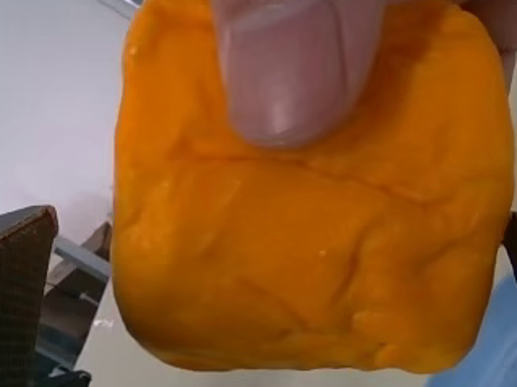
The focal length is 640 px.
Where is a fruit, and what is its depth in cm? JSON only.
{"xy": [313, 204], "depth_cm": 8.6}
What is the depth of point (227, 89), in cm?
8.1
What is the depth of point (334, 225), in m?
0.087
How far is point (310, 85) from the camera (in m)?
0.075
